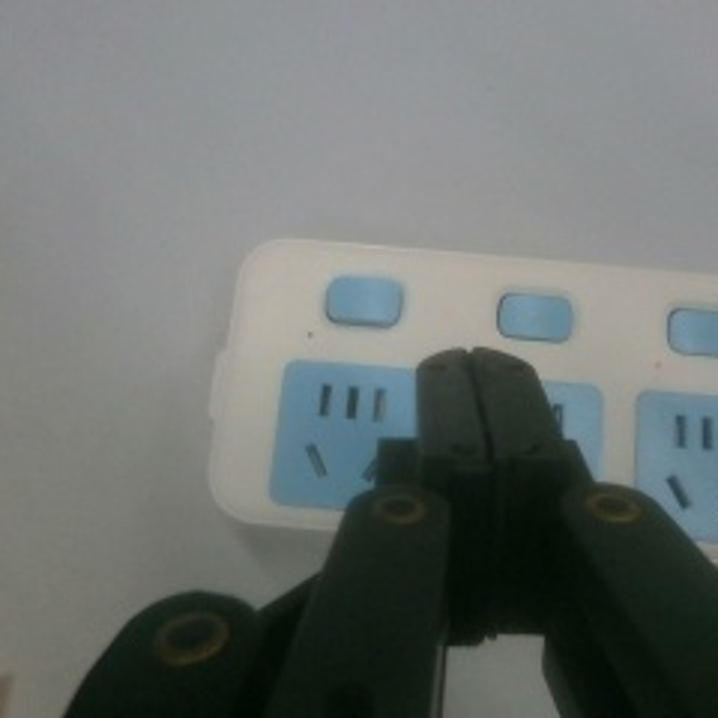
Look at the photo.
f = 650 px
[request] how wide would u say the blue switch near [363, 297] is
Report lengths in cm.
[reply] 1.2
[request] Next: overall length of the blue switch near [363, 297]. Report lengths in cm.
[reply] 1.8
